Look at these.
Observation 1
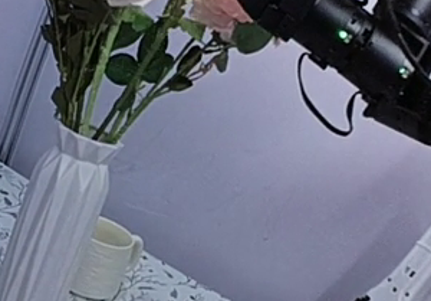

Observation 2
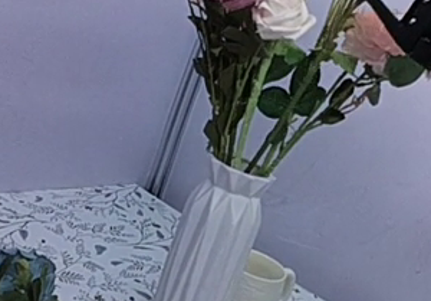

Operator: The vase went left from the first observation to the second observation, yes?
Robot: no
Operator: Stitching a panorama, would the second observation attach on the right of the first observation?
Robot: no
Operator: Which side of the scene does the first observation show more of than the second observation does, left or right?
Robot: right
